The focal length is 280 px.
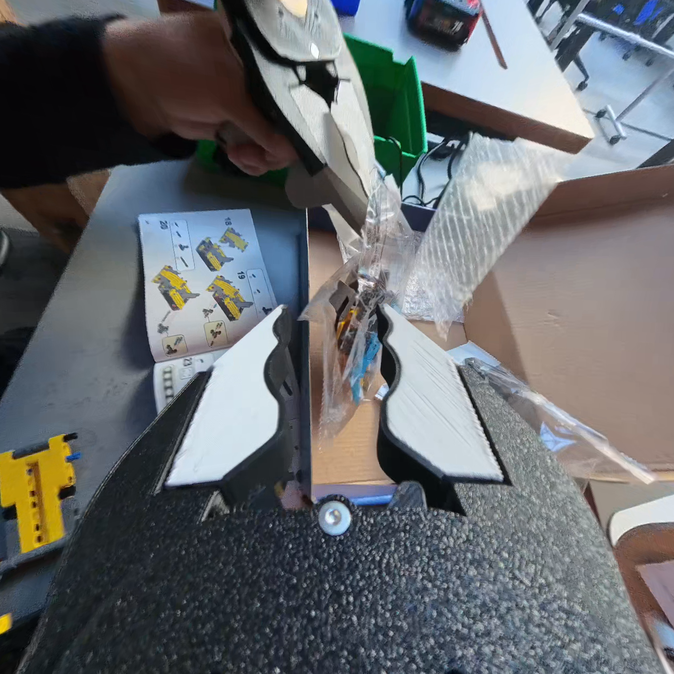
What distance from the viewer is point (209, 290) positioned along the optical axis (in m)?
0.31

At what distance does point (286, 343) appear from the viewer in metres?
0.13

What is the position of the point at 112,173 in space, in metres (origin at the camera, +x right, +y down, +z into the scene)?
(-0.275, -0.199, 0.345)

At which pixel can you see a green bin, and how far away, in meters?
(394, 102), 0.459 meters

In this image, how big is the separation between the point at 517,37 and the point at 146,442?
1.01m

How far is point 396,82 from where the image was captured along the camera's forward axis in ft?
1.44

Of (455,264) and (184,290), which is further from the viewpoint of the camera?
(184,290)

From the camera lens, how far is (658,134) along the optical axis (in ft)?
8.59

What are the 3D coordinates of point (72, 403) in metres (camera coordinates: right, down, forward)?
(-0.234, 0.059, 0.250)

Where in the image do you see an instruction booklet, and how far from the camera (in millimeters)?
(204, 281), 312 millimeters

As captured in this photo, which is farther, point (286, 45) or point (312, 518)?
point (286, 45)

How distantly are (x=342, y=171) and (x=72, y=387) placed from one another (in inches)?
11.56

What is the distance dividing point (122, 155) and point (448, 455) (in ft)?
1.02

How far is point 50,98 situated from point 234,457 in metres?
0.29

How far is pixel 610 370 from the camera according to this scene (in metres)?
0.28

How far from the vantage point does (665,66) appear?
133.10 inches

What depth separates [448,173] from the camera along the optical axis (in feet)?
1.56

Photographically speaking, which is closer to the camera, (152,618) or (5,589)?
(152,618)

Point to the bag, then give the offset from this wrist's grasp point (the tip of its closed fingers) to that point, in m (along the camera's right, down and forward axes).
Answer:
(357, 328), offset (0.012, 0.009, 0.006)

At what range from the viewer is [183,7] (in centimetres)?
39.0
